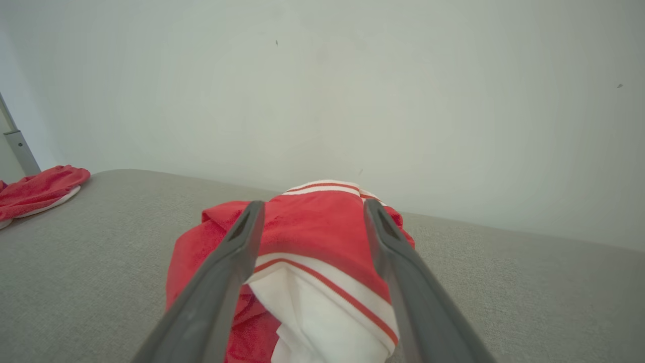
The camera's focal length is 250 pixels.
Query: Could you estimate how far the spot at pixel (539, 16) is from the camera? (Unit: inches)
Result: 13.8
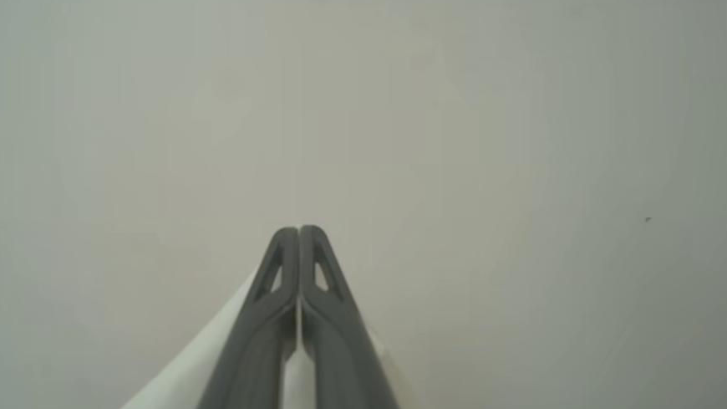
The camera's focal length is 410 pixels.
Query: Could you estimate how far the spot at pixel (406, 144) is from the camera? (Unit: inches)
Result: 15.7
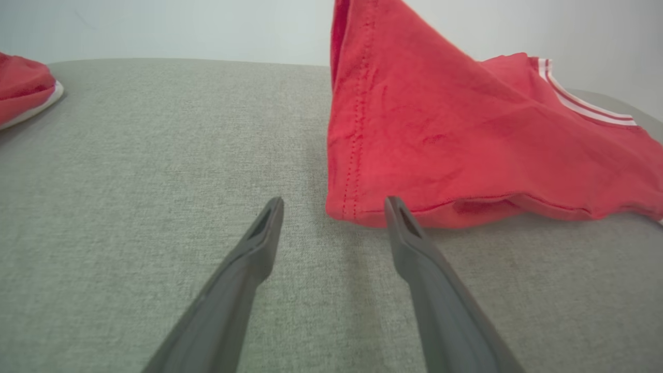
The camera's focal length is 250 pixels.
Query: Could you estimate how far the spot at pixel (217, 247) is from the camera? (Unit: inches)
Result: 5.3
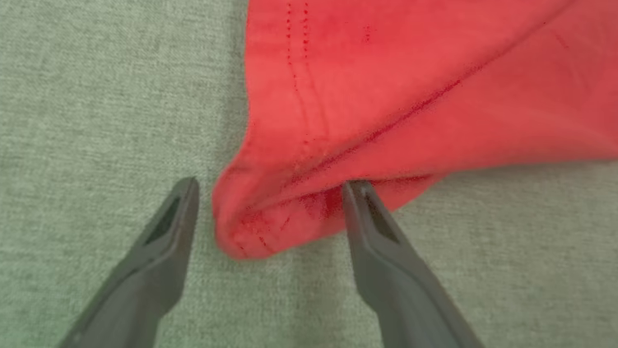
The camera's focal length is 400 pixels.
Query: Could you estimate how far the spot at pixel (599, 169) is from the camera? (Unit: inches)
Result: 6.8
